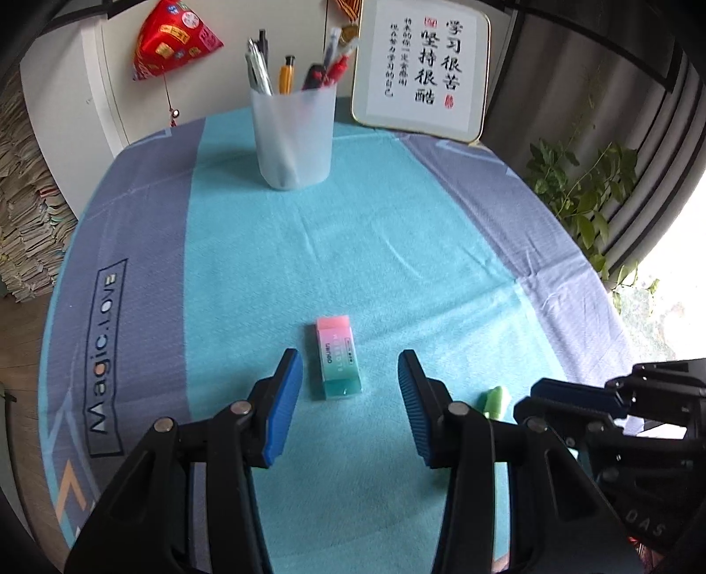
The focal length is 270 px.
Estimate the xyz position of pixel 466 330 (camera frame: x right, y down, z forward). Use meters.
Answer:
(0.076, 0.028, 0.172)

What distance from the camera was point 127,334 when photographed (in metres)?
0.142

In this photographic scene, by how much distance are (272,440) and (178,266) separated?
6.68 inches

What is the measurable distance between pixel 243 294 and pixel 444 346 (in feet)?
0.448

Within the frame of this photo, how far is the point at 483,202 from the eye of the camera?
0.257 m

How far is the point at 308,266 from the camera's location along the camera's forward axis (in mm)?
189

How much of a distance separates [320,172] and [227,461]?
239 mm

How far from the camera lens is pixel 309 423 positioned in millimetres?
133

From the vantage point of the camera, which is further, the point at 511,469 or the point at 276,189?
the point at 276,189

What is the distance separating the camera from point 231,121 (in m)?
0.322

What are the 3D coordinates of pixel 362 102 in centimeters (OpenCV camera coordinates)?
(1.1, -25.0, 30.1)

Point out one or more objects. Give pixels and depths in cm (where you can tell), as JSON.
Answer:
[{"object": "frosted pen cup", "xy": [291, 134], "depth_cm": 18.7}, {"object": "framed calligraphy board", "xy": [421, 71], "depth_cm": 27.5}, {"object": "pink-and-teal eraser", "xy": [338, 362], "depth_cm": 14.3}, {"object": "leafy plant", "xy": [582, 194]}, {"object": "red pouch", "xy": [172, 39]}]

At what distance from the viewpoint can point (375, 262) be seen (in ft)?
0.645

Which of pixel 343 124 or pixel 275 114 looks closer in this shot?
pixel 275 114

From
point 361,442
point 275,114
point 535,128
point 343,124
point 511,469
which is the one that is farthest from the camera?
point 535,128

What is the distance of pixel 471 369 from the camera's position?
0.158 metres

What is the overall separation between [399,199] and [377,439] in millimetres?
201

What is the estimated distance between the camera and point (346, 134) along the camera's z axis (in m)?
0.303
